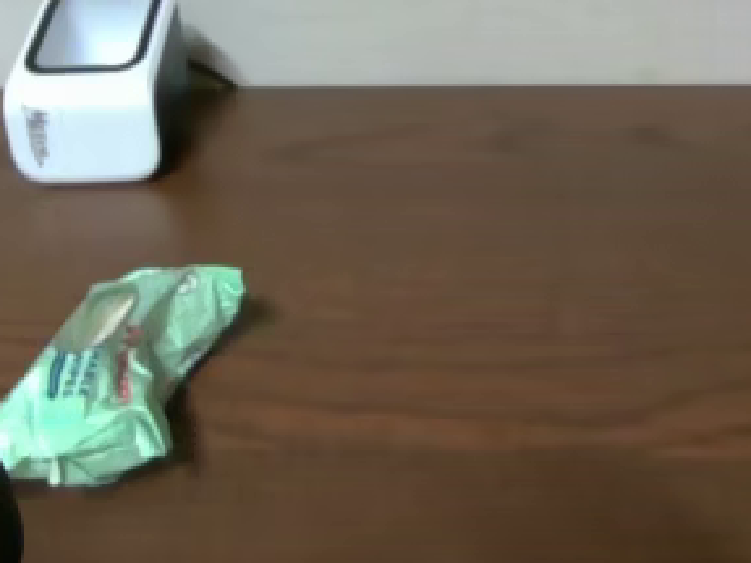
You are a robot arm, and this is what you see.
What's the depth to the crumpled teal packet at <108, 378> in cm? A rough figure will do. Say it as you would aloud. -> thirty centimetres
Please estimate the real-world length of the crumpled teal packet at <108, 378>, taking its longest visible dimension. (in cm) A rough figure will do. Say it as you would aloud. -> eleven centimetres
